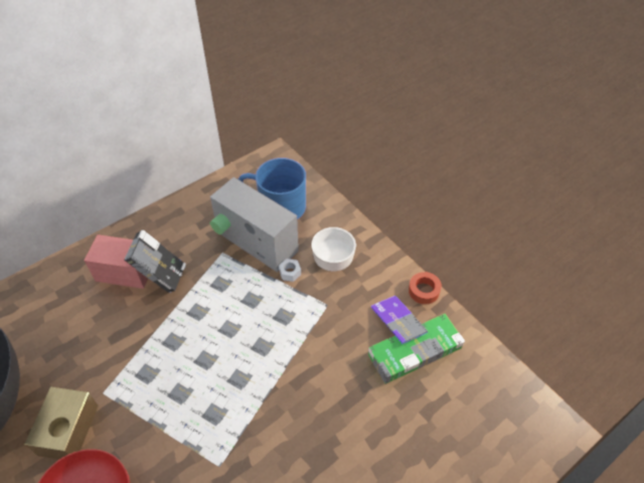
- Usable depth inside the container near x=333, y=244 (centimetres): 2.7
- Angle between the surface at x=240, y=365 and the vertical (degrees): 90
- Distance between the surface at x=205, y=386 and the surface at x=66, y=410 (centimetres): 18.9
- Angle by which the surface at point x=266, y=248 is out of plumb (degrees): 0
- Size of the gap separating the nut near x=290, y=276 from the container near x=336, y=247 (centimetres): 3.0
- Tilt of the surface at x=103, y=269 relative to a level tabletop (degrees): 90
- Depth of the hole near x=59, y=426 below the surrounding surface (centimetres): 1.8
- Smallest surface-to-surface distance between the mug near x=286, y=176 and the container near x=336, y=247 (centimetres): 6.5
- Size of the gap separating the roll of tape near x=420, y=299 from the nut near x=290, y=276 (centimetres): 18.1
